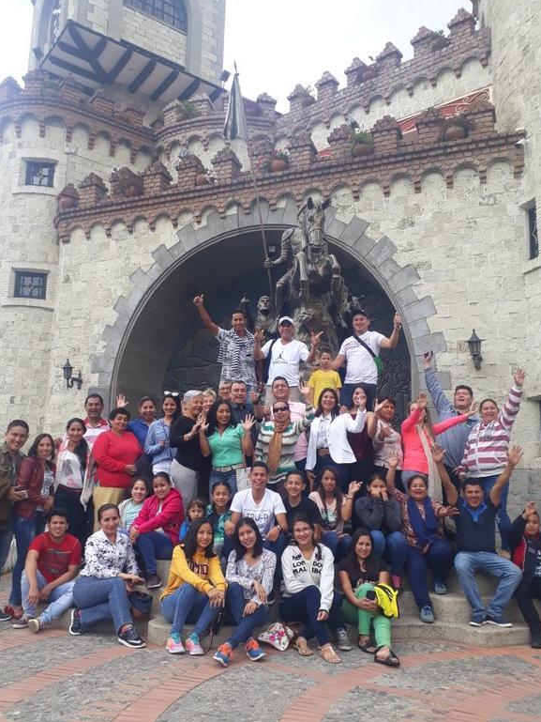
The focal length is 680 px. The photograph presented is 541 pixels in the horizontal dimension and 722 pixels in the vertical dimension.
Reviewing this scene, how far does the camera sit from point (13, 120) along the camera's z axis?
17.3 metres

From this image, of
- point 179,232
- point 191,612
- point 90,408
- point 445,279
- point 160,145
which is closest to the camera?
point 191,612

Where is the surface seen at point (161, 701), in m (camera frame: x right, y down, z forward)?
(-0.70, 2.20, 4.38)

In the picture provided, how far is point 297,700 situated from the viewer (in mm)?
4403

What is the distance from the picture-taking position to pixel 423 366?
38.0 ft

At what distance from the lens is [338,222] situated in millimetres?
13224

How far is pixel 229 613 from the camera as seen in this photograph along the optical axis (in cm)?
593

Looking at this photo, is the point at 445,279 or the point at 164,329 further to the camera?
the point at 164,329

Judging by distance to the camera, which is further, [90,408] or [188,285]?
[188,285]

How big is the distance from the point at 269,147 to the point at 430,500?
10364 mm

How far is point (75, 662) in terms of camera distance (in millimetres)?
5292

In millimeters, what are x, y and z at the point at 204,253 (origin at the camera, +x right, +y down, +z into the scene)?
(-1424, -2318, 14759)

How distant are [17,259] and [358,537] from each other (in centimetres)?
1311

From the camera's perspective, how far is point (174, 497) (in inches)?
272

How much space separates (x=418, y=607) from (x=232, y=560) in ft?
6.22

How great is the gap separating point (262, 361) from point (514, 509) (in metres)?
4.49

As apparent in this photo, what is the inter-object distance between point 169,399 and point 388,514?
9.73 ft

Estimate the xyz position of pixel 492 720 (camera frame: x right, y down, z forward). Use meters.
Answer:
(1.36, 2.20, 4.14)

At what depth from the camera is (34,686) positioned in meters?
4.70

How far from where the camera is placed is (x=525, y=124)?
1204cm

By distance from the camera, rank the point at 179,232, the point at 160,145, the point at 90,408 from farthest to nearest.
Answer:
the point at 160,145, the point at 179,232, the point at 90,408

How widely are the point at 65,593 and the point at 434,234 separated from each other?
8.98m

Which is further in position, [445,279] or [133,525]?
[445,279]
